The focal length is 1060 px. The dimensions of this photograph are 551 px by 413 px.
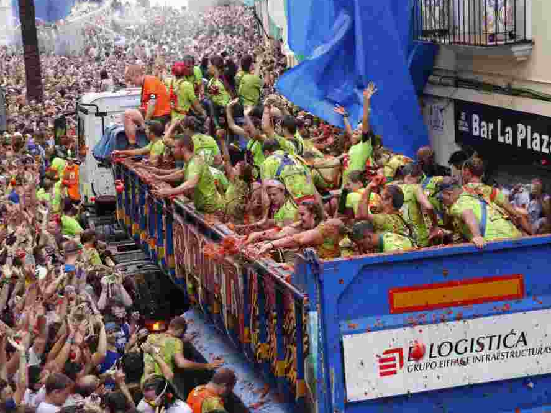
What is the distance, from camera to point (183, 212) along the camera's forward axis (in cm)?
1040

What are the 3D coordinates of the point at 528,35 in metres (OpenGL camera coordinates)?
(3.28, 2.23, -13.80)

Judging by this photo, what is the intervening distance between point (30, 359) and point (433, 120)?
9.72m

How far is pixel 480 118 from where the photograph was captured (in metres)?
15.4

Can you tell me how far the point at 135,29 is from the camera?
63301 mm

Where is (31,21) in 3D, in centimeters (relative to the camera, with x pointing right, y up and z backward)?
(-731, 555, -3174)

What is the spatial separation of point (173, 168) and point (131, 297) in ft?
5.74

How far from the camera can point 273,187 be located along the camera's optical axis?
9.37 metres

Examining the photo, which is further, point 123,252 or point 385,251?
point 123,252

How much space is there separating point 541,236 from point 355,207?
6.58ft

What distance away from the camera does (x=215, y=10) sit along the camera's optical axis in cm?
6317

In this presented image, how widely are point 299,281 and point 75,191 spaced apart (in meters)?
12.5

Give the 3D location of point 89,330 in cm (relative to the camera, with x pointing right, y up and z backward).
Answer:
(-166, -111, -943)

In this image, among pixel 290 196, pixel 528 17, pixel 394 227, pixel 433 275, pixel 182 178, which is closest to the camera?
pixel 433 275

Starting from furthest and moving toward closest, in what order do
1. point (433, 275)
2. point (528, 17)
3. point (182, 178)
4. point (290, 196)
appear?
point (528, 17), point (182, 178), point (290, 196), point (433, 275)

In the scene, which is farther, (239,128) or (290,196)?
(239,128)

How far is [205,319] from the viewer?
9867mm

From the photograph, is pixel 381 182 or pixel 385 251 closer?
pixel 385 251

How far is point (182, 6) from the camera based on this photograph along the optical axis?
68.4 metres

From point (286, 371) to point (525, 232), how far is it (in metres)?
2.22

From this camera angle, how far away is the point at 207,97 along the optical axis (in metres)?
15.2

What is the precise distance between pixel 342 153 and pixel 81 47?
45556mm

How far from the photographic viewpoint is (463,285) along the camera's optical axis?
22.0ft
